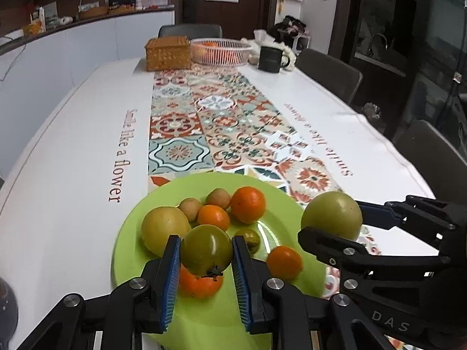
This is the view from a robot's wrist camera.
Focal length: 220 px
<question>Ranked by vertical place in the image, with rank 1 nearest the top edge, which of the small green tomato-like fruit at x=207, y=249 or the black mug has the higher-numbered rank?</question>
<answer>The small green tomato-like fruit.</answer>
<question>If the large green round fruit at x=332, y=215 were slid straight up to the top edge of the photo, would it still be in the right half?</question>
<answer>Yes.</answer>
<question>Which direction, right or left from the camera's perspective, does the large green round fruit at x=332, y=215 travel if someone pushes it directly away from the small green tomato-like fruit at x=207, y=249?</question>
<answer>Right.</answer>
